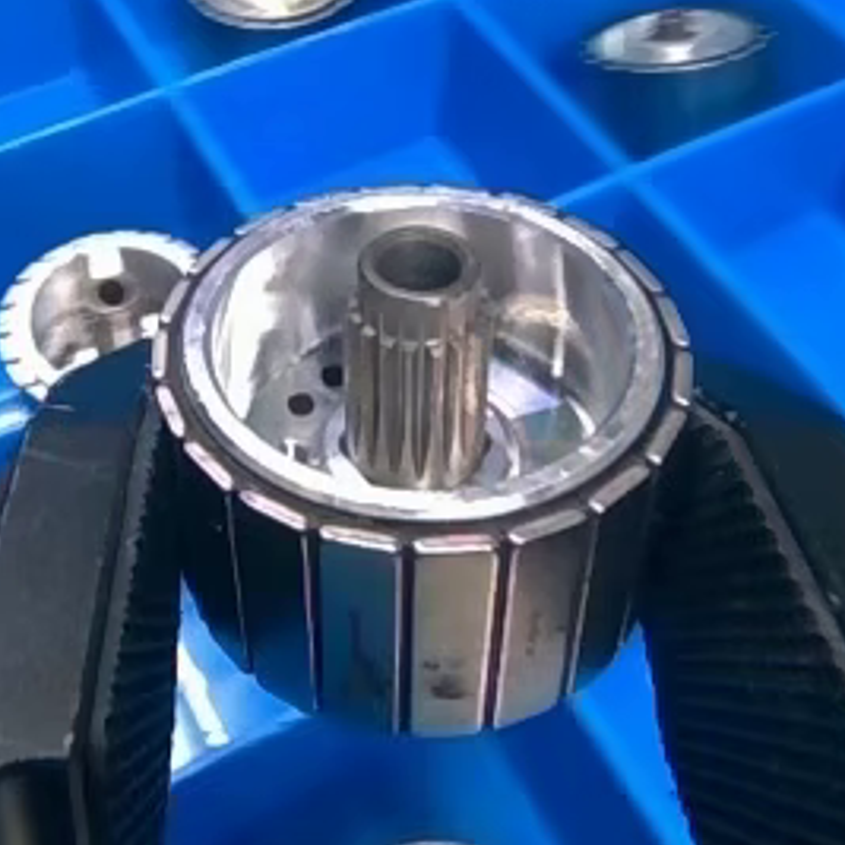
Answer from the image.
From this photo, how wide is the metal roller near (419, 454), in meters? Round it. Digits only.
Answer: 0.03
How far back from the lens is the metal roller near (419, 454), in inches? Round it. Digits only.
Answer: 3
